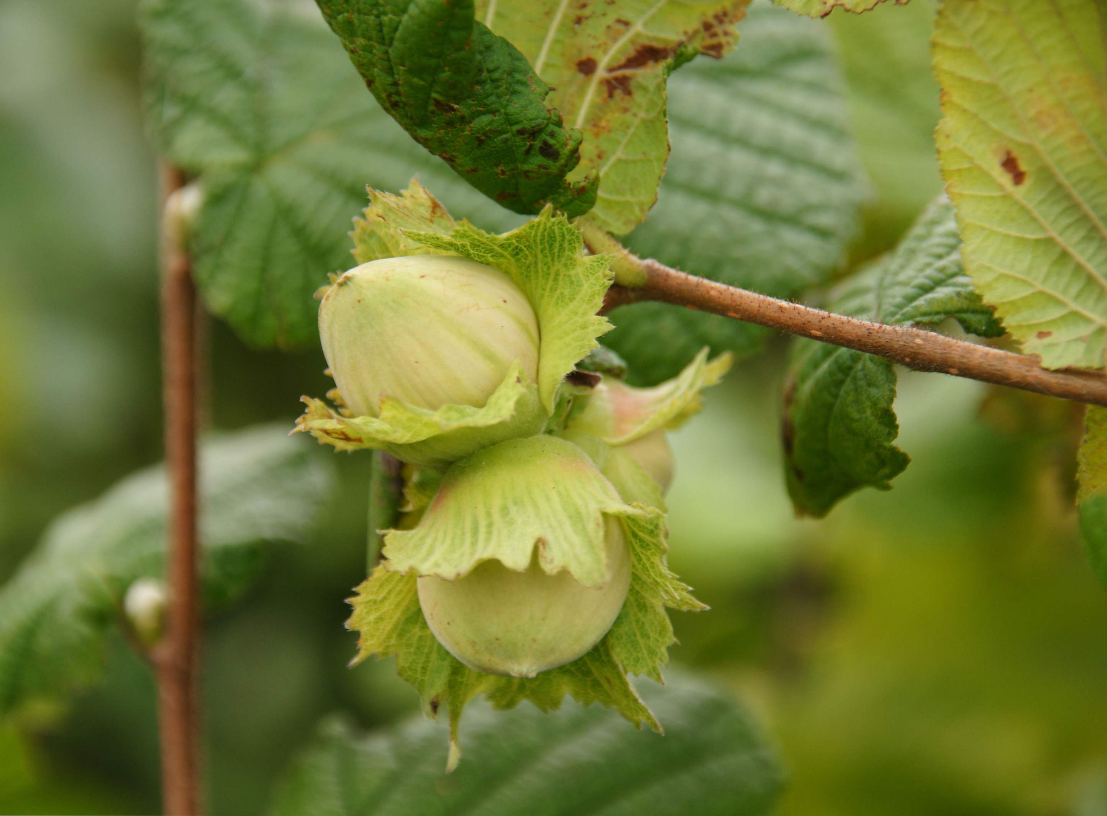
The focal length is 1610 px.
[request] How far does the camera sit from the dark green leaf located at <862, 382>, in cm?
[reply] The range from the camera to the dark green leaf located at <862, 382> is 13.5 cm.
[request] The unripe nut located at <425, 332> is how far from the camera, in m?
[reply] Relative to the camera, the unripe nut located at <425, 332> sits at a depth of 0.120 m.
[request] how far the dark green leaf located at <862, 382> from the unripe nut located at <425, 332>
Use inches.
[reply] The Euclidean distance from the dark green leaf located at <862, 382> to the unripe nut located at <425, 332> measures 1.5 in.
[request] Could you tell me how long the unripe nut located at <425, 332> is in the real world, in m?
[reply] In the real world, the longest dimension of the unripe nut located at <425, 332> is about 0.016 m.
